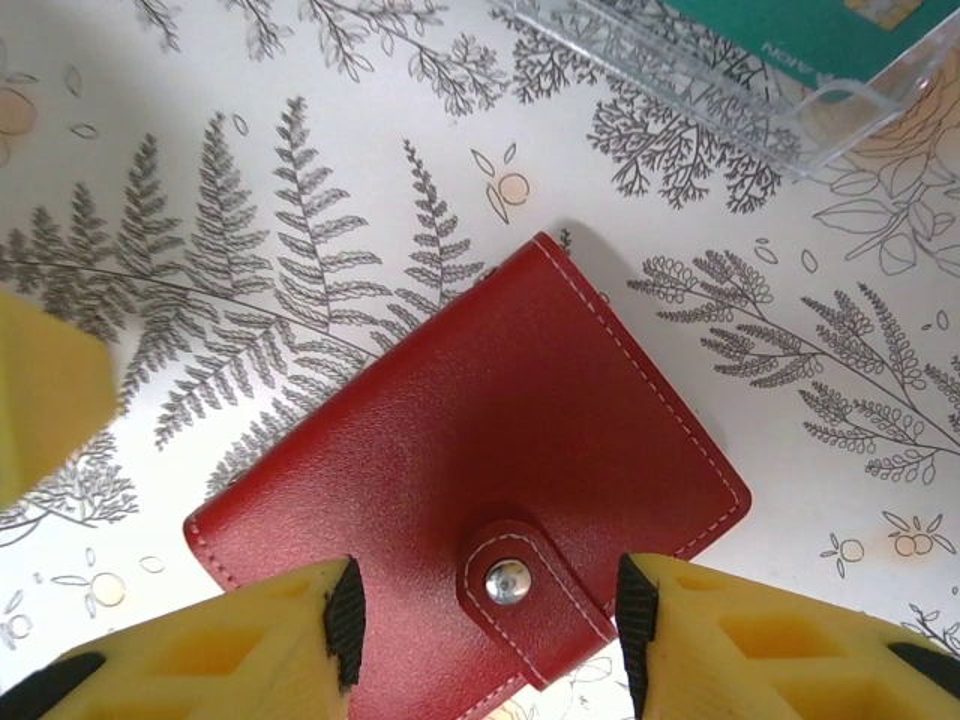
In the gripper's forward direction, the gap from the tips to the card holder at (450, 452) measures 0.037 m.
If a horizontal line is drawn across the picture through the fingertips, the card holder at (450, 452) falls above it.
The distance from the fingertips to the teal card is 0.125 m.
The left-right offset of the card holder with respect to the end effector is 0.008 m left.
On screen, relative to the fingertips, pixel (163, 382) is higher.
